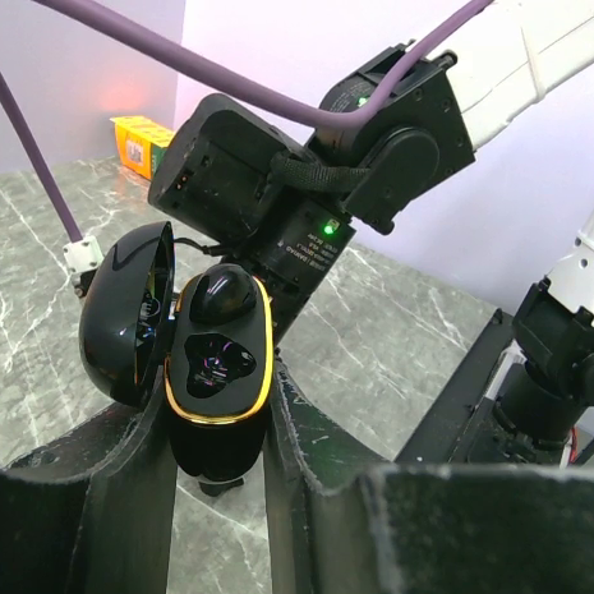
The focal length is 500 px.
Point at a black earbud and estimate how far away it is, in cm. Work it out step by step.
Location: (224, 299)
Endpoints: (194, 294), (256, 294)
Span in the image = 256 - 194 = 62 px
Real span ≈ 1.5 cm
Depth = focal length * real span / span in the image = 500 * 1.5 / 62 = 12.1 cm
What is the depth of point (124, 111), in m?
0.90
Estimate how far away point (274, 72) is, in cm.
81.9
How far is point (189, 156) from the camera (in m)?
0.25
